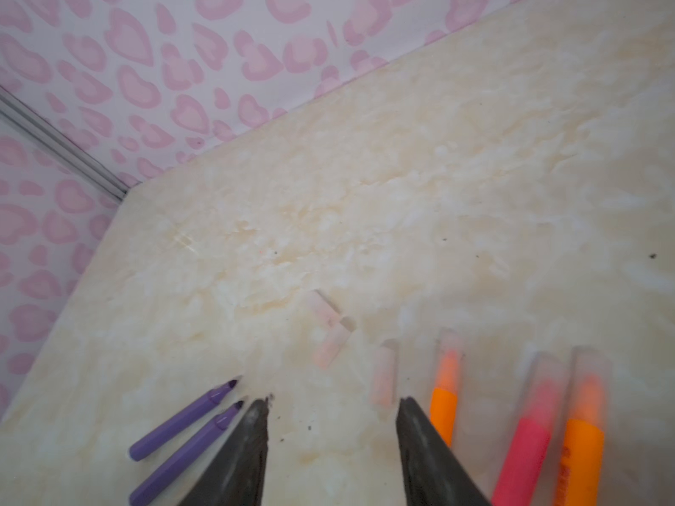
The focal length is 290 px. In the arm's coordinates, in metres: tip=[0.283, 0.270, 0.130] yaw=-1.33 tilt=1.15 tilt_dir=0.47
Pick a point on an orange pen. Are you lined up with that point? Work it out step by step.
Orange pen: at (583, 448)
Going straight down, the gripper lands at: (412, 443)
Error right in the picture ≈ 0.087 m
Error up in the picture ≈ -0.007 m
Picture right, in the arm's axes = (cos(yaw), sin(yaw)) = (cos(-1.33), sin(-1.33)) = (0.238, -0.971)
Picture up, in the arm's axes = (-sin(yaw), cos(yaw)) = (0.971, 0.238)
Move = error right · picture right + error up · picture up = 0.087 · (0.238, -0.971) + (-0.007) · (0.971, 0.238) = (0.014, -0.086) m
Target = tip + move = (0.283, 0.270) + (0.014, -0.086) = (0.297, 0.184) m
Distance to move = √(0.014² + (-0.086)²) = 0.087 m
Lined up (within 0.02 m)? 0.087 ≥ 0.02, so no
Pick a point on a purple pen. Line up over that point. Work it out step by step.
Purple pen: at (210, 401)
Going straight down, the gripper lands at: (412, 443)
Error right in the picture ≈ -0.174 m
Error up in the picture ≈ 0.035 m
Picture right, in the arm's axes = (cos(yaw), sin(yaw)) = (cos(-1.33), sin(-1.33)) = (0.238, -0.971)
Picture up, in the arm's axes = (-sin(yaw), cos(yaw)) = (0.971, 0.238)
Move = error right · picture right + error up · picture up = -0.174 · (0.238, -0.971) + 0.035 · (0.971, 0.238) = (-0.007, 0.177) m
Target = tip + move = (0.283, 0.270) + (-0.007, 0.177) = (0.276, 0.447) m
Distance to move = √((-0.007)² + 0.177²) = 0.177 m
Lined up already (within 0.02 m)? 0.177 ≥ 0.02, so no
